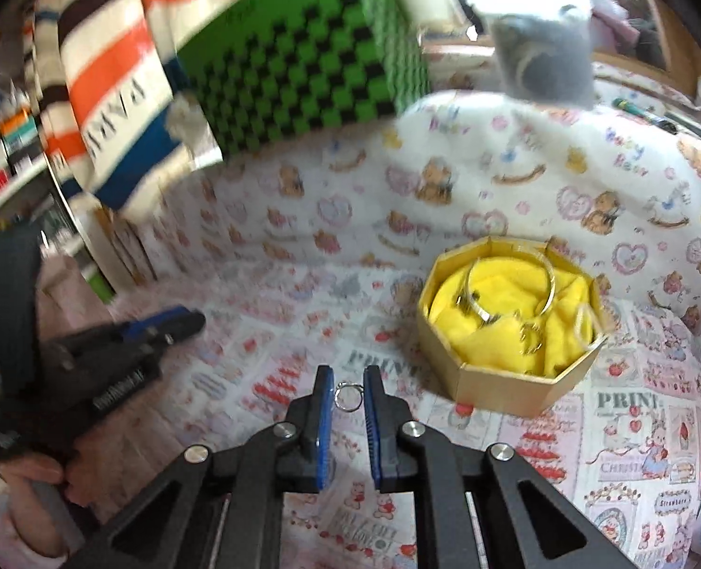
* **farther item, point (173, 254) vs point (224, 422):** Point (173, 254).
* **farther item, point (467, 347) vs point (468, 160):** Point (468, 160).
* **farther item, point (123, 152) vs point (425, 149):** Point (123, 152).
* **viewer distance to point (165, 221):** 40 cm.
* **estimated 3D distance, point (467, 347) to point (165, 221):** 47 cm.
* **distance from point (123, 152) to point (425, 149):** 37 cm.
